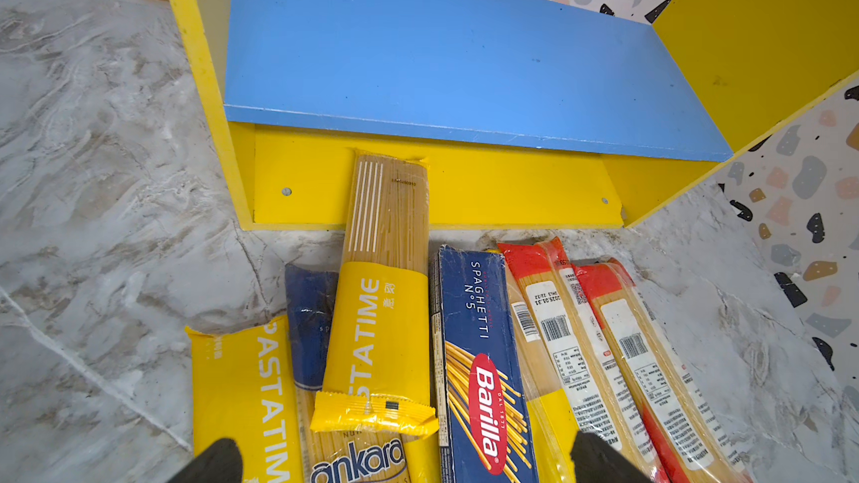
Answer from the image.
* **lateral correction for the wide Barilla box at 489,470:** right
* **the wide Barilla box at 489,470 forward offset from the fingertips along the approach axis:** 100 millimeters
